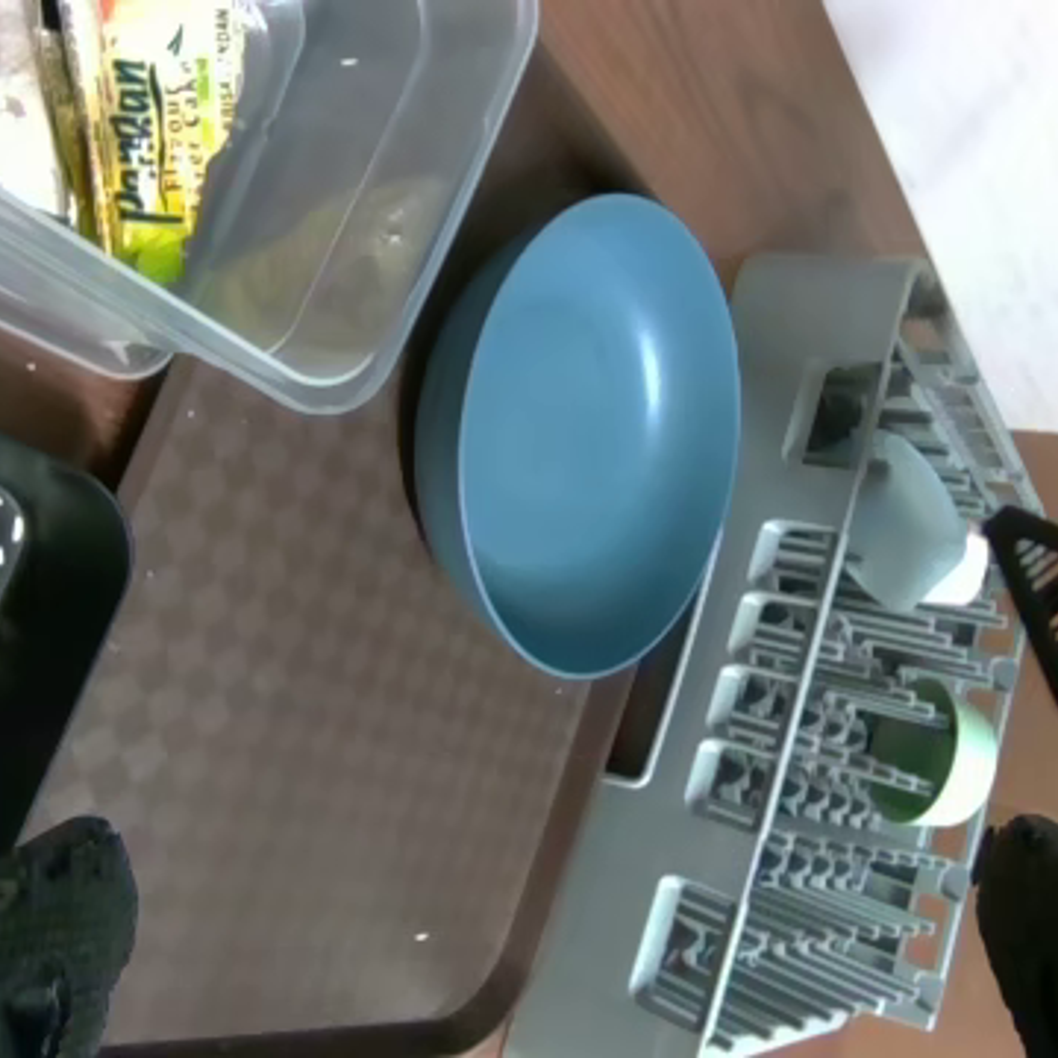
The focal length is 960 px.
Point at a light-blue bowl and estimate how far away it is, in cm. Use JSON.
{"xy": [580, 398], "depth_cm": 44.8}
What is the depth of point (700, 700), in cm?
49.0
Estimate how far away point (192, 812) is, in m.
0.321
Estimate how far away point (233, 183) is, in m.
0.289
